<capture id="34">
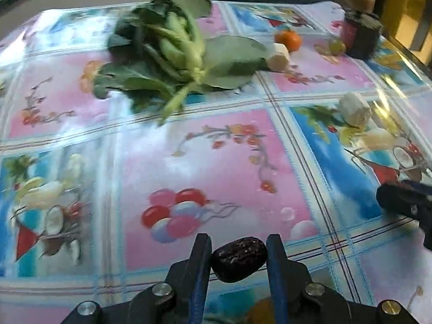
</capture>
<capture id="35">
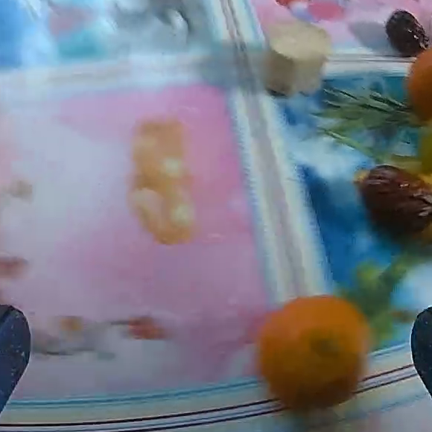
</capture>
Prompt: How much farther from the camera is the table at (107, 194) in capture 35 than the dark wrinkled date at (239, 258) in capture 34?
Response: 0.054 metres

